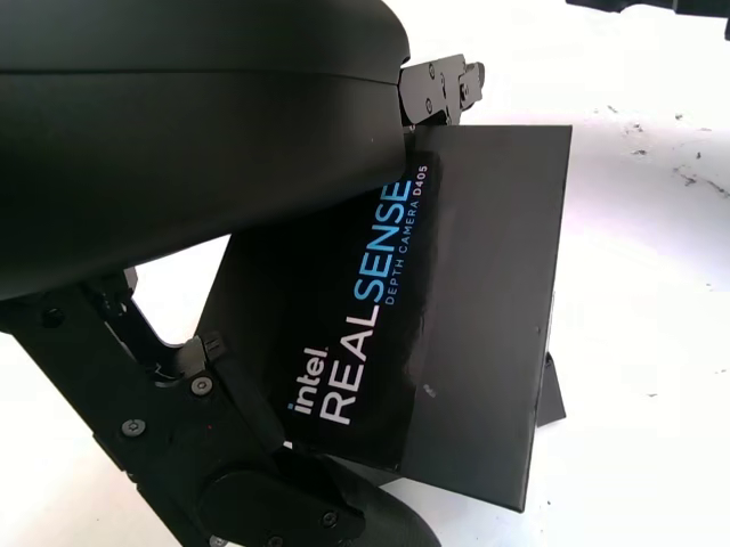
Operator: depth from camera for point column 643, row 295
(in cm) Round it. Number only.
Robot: 16
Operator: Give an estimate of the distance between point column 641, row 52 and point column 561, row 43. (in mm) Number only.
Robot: 36
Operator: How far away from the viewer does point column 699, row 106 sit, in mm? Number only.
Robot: 182
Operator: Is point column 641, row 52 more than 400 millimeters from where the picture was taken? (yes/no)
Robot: No
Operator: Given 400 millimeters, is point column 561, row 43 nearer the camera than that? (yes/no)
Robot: Yes
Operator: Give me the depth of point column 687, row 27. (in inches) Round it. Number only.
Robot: 8
